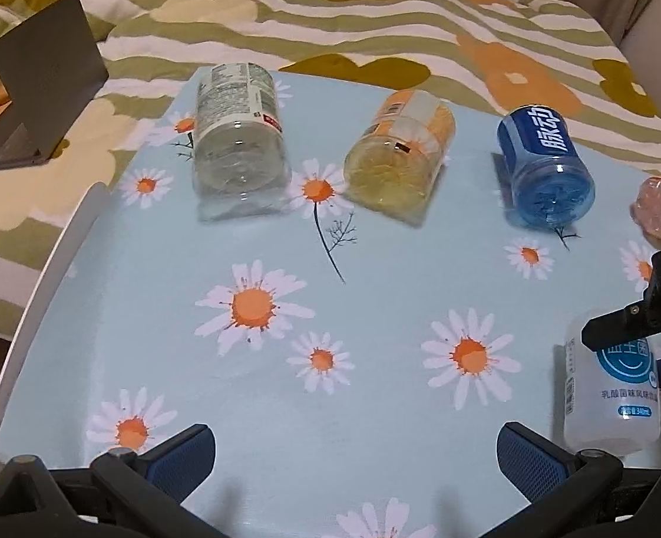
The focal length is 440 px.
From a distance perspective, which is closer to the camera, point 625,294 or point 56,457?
point 56,457

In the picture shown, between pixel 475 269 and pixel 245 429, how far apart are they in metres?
0.179

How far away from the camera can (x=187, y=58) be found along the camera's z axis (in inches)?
28.64

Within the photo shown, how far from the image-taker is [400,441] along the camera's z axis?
0.711ft

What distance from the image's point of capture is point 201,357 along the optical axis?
23.2 cm

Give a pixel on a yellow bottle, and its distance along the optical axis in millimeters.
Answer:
(399, 154), 259 millimeters

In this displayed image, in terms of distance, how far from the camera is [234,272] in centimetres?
26.5

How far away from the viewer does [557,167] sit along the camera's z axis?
274mm

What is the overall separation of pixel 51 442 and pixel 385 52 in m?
0.779

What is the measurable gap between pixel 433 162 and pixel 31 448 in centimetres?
29.0

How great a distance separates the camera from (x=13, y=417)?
6.85 inches

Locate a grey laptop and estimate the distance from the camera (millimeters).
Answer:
(40,84), 520 millimeters

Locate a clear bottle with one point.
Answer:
(238, 143)

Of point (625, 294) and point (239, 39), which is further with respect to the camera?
point (239, 39)

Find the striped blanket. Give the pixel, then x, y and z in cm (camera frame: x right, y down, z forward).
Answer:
(364, 18), at (6.6, -55.1, 84.9)

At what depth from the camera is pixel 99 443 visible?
0.646 ft

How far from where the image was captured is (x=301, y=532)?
185 mm

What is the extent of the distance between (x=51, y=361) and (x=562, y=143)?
0.363 metres

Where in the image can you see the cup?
[611,390]

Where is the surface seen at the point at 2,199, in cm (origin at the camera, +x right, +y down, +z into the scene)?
(-48.4, -12.0, 51.2)

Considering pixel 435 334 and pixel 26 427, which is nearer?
pixel 26 427

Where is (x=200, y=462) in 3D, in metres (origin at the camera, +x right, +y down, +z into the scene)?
(-0.042, 0.059, 0.123)

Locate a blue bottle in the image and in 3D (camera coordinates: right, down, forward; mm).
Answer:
[544,167], at (147, -75, 276)
